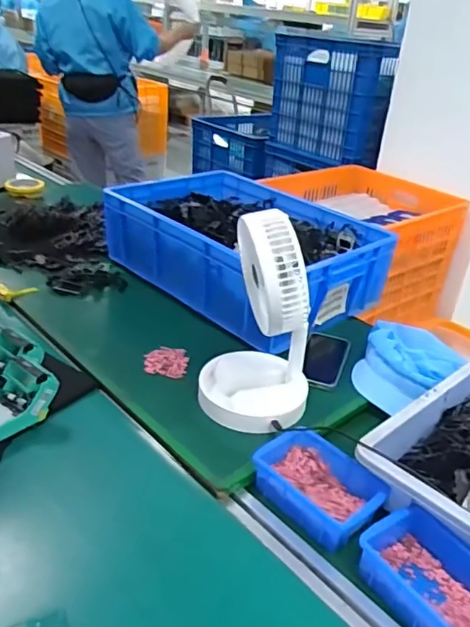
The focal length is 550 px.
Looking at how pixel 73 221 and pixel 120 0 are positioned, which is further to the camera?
pixel 120 0

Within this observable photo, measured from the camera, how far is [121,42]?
6.876 ft

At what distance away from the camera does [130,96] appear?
2248 millimetres

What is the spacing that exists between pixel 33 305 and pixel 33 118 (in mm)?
1412

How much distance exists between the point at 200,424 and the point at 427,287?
1185 millimetres

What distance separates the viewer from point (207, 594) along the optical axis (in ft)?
2.01

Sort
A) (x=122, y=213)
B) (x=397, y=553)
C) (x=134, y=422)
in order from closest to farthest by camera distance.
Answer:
(x=397, y=553), (x=134, y=422), (x=122, y=213)

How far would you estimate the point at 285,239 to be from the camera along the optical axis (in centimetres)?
65.5

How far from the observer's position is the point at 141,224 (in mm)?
1030

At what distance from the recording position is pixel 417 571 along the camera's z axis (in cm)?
59.9

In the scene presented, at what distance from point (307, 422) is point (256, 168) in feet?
5.16

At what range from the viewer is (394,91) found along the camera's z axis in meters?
1.71

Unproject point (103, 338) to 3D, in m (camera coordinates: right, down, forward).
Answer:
(-0.222, 0.042, 0.934)

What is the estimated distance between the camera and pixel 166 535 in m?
0.66

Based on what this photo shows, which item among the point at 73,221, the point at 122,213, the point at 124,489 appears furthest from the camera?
the point at 73,221

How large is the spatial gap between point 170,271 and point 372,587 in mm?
646

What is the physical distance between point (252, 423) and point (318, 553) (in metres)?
0.20

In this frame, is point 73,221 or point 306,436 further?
point 73,221

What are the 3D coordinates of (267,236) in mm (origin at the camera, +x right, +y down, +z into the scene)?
(39, -92, 656)

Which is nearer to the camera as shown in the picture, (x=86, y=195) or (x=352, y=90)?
(x=86, y=195)

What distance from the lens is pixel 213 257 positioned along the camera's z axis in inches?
37.01

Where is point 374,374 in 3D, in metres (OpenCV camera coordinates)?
(0.223, 0.098, 0.874)

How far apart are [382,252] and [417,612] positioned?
0.63 metres
